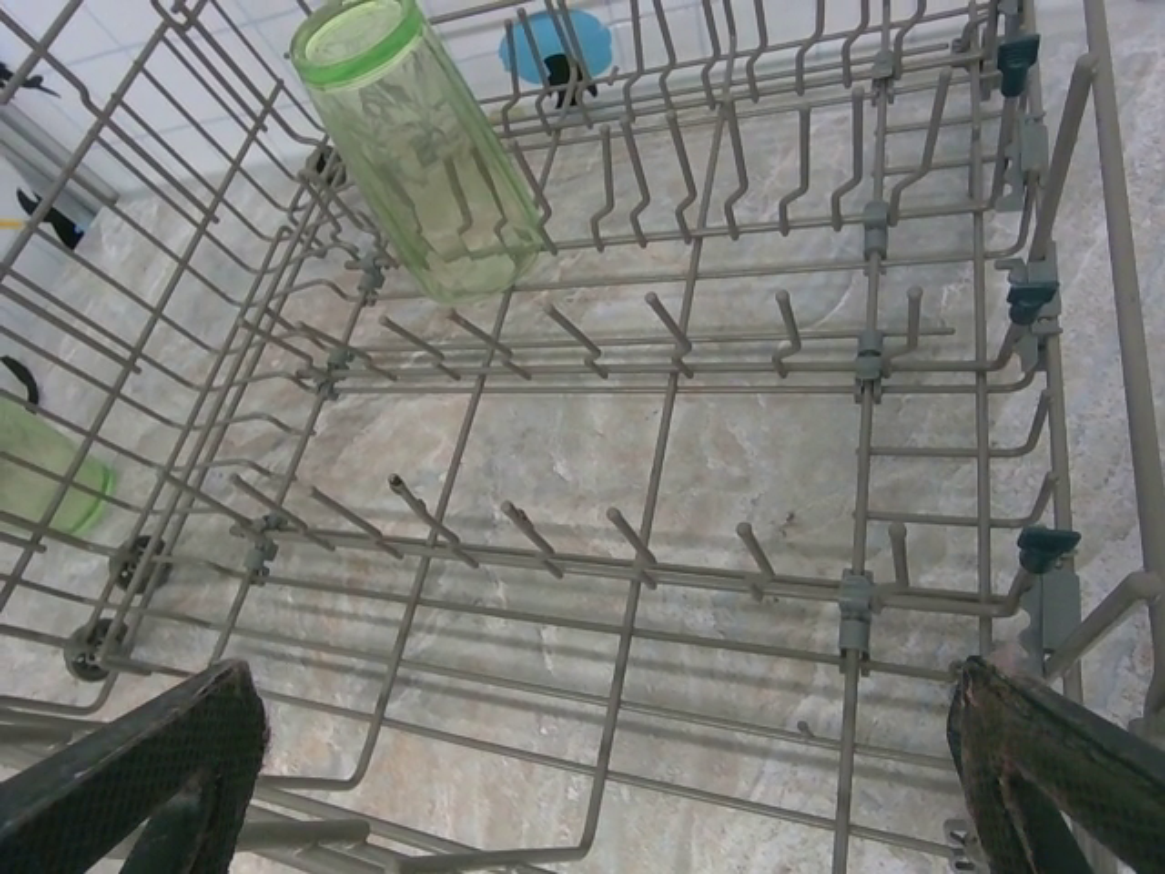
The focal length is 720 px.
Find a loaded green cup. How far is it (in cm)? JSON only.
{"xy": [428, 155], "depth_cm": 32.7}
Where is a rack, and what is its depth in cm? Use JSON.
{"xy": [856, 601], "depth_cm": 26.0}
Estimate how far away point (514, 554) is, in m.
0.336
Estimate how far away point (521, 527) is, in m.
0.356
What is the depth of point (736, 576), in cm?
29.3
